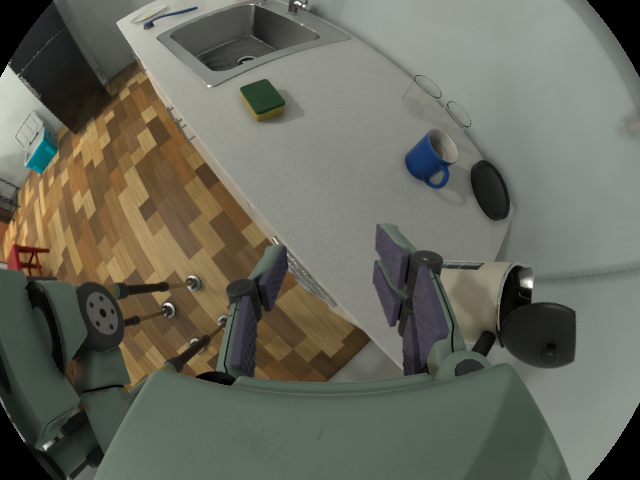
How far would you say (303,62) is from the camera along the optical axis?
43.3 cm

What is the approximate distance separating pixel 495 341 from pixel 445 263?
0.167 m

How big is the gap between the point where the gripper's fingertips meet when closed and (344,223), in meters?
0.254

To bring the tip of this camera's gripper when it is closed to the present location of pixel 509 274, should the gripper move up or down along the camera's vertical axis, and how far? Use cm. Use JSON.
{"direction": "down", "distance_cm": 4.0}

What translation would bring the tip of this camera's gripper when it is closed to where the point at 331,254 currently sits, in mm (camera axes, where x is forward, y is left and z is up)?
(234, -13, -7)

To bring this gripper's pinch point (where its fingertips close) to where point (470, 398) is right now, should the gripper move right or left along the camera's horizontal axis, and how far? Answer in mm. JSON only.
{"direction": "right", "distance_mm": 21}

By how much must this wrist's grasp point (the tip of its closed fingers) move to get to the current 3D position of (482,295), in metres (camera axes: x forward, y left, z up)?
(0.089, -0.203, -0.055)

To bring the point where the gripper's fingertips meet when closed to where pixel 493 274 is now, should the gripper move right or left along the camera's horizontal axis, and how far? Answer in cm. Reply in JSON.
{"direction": "right", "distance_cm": 22.3}

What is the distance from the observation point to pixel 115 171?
1079mm

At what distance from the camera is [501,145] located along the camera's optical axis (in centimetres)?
42.9

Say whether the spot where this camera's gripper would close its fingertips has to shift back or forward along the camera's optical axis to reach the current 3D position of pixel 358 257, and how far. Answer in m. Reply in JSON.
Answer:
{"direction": "forward", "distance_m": 0.242}

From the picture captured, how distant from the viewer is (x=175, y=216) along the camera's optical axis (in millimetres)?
1148

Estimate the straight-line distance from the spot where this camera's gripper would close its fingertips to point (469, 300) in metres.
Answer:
0.232

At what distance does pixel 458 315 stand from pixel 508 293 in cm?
13.0

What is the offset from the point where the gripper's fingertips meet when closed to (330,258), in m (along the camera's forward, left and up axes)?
(0.233, -0.011, -0.014)

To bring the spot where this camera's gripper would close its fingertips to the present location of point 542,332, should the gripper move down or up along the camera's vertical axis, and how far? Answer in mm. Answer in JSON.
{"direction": "down", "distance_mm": 76}

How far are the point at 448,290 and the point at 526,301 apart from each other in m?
0.148

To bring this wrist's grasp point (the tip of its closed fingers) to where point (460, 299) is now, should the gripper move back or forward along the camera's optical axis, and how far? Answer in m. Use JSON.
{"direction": "forward", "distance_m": 0.122}

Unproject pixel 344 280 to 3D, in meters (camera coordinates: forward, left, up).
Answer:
(0.360, -0.041, -0.069)

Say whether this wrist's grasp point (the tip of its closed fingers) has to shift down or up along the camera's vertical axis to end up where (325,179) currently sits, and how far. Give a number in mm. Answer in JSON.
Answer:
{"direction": "up", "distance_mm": 127}
